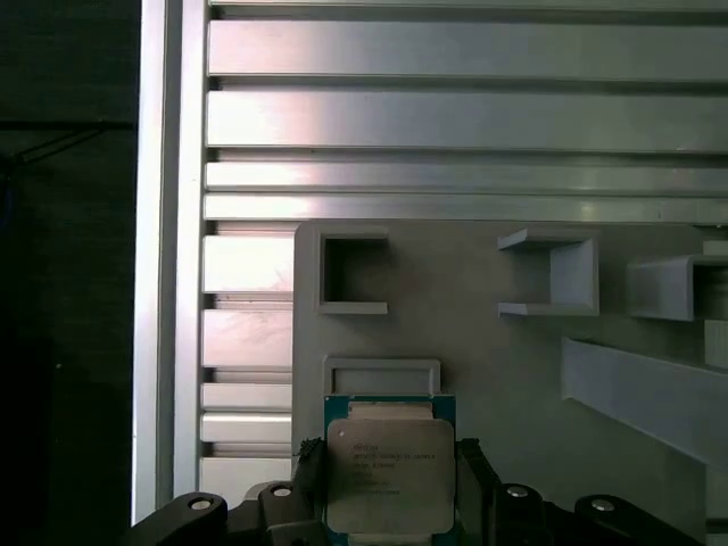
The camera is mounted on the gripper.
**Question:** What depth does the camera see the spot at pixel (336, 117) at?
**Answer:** Roughly 24.6cm.

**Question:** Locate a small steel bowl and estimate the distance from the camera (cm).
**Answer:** This image doesn't seem to have a small steel bowl in it.

